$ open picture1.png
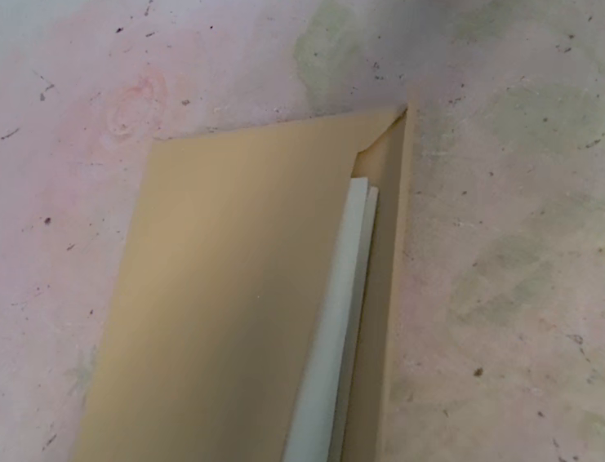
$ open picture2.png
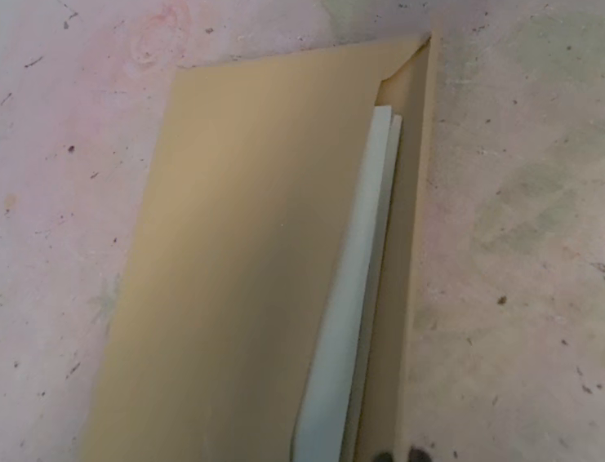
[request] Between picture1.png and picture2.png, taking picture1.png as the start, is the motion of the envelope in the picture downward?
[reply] no
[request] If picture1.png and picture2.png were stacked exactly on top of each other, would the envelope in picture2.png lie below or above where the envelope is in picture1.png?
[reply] above
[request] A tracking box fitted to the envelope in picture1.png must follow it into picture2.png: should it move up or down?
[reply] up
